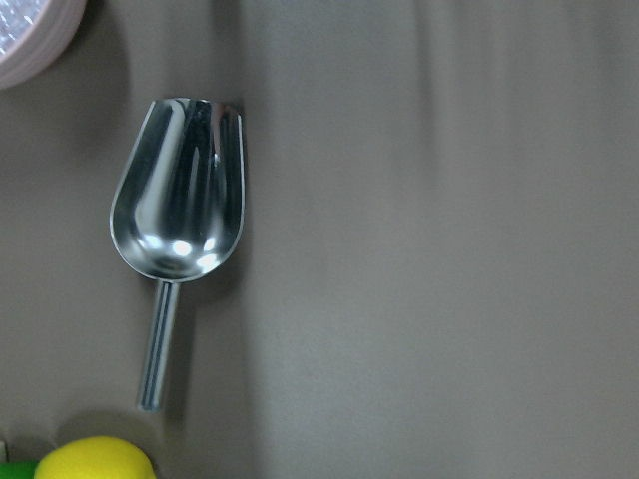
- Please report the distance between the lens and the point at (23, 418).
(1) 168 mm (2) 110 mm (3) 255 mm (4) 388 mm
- (4)
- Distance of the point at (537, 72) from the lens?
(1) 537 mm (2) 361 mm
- (2)
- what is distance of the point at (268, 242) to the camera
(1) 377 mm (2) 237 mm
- (1)
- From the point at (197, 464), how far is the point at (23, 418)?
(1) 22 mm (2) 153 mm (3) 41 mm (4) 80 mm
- (2)
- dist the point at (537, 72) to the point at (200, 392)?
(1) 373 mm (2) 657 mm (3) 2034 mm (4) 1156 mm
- (1)
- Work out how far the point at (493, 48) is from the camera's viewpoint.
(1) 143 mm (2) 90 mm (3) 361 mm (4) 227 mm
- (3)
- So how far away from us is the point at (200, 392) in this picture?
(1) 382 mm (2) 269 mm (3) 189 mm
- (1)
